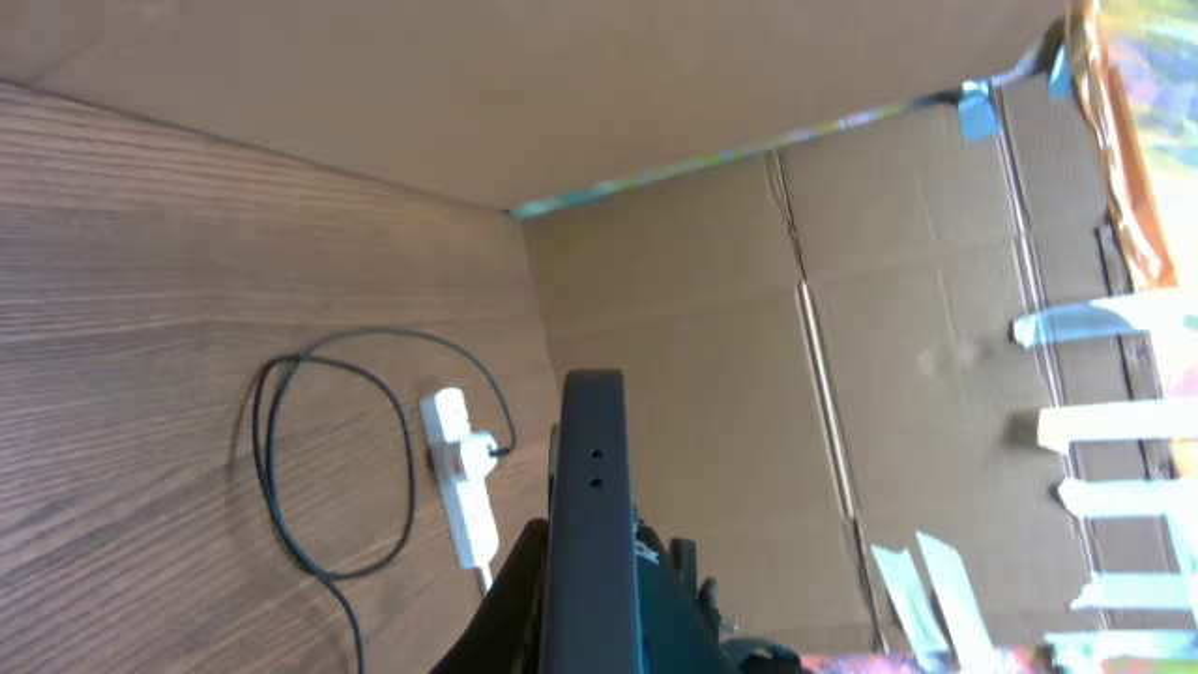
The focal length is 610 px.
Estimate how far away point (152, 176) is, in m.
0.45
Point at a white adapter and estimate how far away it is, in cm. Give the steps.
Location: (459, 448)
Edge pixels: (448, 388), (491, 558)
Apparent size = sqrt((491 - 448)^2 + (558 - 388)^2) = 175 px
Actual size: about 20.9 cm
Distance from the camera = focal length * actual size / apparent size = 610 * 20.9 / 175 = 72.9 cm
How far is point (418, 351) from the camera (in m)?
0.72
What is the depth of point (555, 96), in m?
0.59
